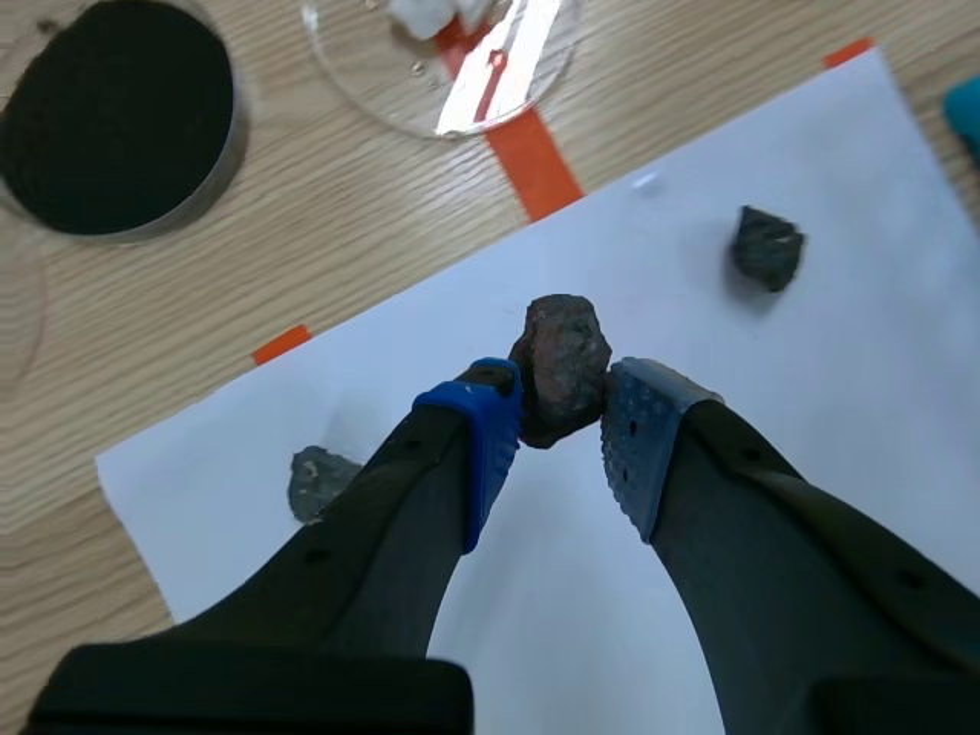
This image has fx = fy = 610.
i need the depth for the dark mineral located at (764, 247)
18.5 centimetres.
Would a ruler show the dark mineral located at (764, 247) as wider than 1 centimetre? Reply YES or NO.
YES.
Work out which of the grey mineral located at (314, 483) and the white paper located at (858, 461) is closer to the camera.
The grey mineral.
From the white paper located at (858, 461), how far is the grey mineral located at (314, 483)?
17.6 centimetres.
